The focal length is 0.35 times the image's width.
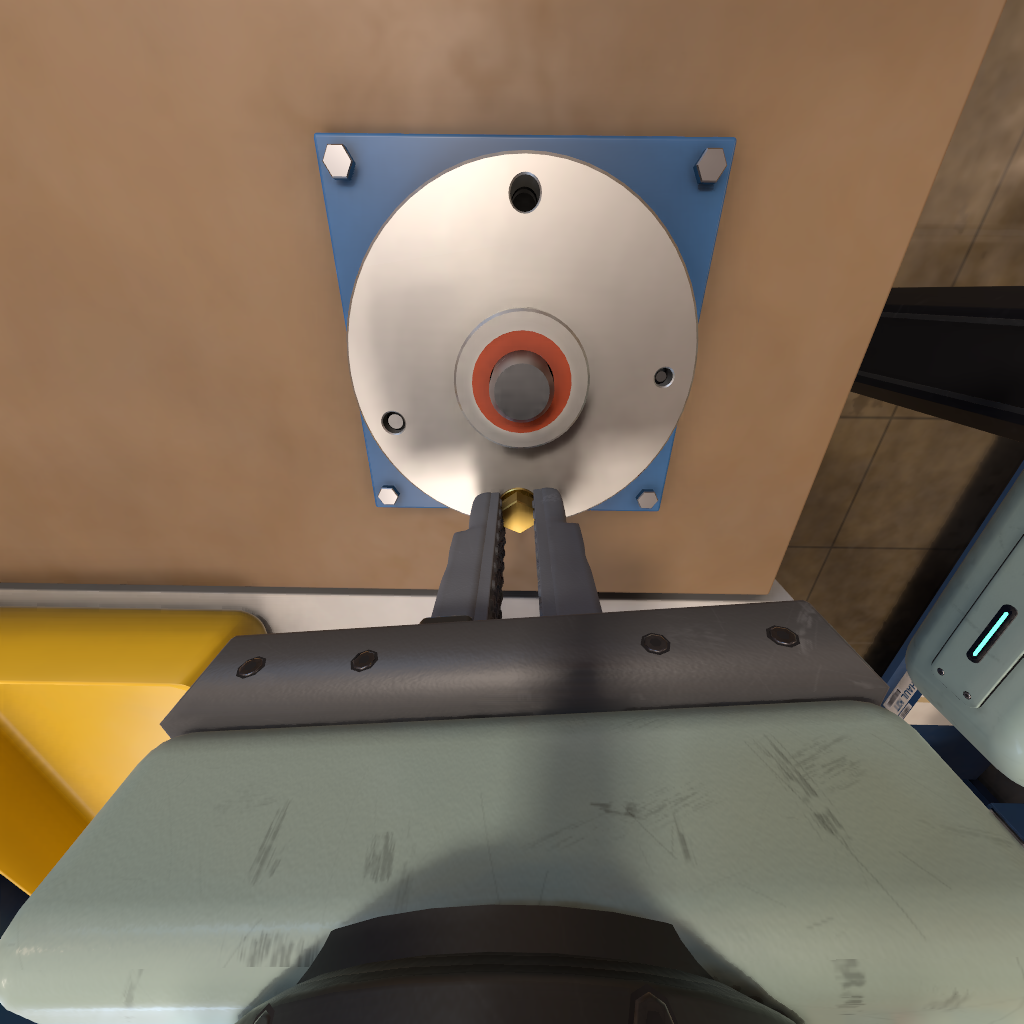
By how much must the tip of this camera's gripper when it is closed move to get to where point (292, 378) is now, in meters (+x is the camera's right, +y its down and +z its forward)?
(-0.108, -0.064, 0.031)

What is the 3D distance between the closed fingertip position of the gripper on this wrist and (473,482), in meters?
0.022

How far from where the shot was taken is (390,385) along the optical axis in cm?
14.7

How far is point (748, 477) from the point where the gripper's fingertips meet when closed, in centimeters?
13.6

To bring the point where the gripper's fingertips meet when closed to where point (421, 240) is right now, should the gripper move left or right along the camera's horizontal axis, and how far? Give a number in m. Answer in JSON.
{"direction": "left", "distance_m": 0.031}

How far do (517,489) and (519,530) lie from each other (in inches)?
0.64

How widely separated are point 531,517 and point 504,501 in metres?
0.013

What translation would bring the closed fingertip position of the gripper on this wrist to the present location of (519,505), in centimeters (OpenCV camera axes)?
(0.0, -0.3, -0.9)

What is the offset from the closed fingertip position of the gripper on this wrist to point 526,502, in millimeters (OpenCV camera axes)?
(3, -4, -7)

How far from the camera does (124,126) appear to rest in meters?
0.152

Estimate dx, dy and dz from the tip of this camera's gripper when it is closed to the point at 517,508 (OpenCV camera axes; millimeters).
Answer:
(-1, -1, -8)

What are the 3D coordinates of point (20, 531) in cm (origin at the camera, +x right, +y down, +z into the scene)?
(-28.9, 1.1, 23.8)

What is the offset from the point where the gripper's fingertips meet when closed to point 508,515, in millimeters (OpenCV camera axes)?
(-4, 1, -6)

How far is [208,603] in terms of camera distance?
26.3 cm

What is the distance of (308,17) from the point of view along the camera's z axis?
0.452ft

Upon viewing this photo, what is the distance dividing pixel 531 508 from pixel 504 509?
1.0cm

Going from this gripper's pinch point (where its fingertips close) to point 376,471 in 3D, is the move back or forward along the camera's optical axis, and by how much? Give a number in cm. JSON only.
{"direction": "forward", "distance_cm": 4.2}

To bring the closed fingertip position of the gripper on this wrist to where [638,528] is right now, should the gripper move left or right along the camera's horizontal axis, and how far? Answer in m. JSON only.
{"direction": "right", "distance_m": 0.070}

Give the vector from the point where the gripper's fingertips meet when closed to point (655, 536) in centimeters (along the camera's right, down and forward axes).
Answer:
(8.1, 1.4, 7.1)

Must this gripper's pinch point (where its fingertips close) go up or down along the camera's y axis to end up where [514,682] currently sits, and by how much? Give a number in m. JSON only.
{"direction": "down", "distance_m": 0.027}
